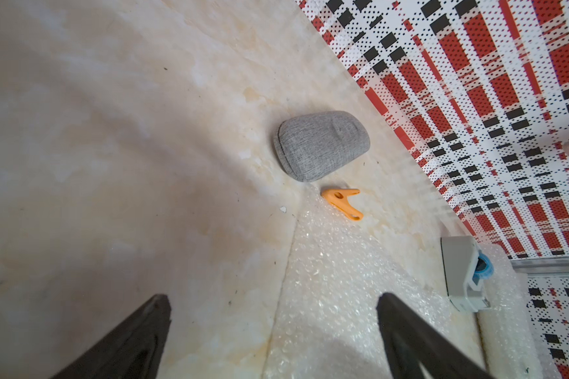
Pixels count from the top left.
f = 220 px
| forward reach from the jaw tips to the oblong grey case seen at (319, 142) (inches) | 5 |
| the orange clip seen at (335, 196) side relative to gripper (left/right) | right |
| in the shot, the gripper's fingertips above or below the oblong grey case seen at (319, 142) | below |
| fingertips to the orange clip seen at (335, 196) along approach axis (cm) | 14 |
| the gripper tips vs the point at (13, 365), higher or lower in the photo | higher |
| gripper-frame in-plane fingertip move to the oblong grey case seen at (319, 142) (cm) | 4 right, then 3 up |
